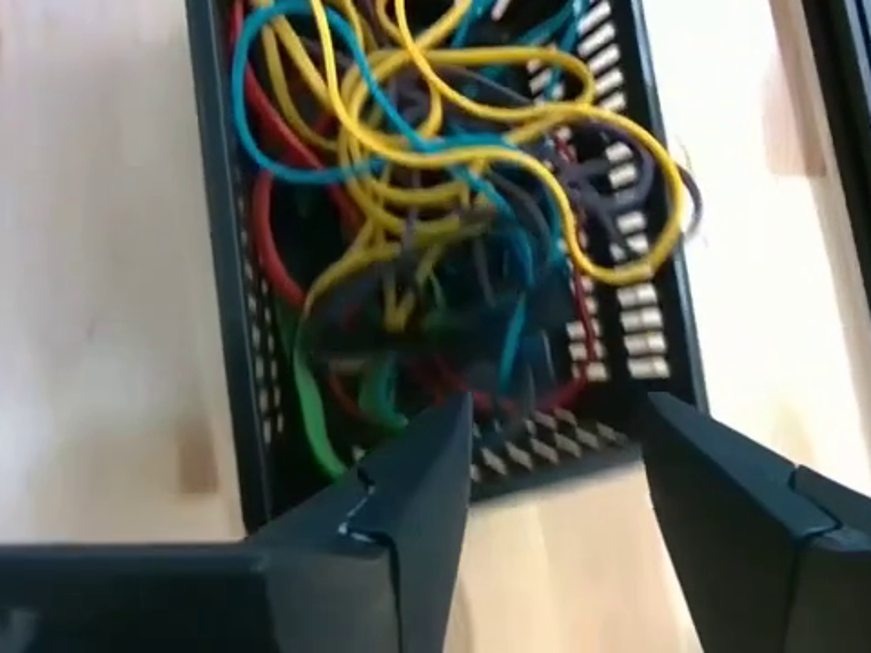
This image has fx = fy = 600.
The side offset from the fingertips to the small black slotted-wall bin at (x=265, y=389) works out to 0.060 metres left.
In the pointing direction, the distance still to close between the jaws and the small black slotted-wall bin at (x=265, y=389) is 0.009 metres.
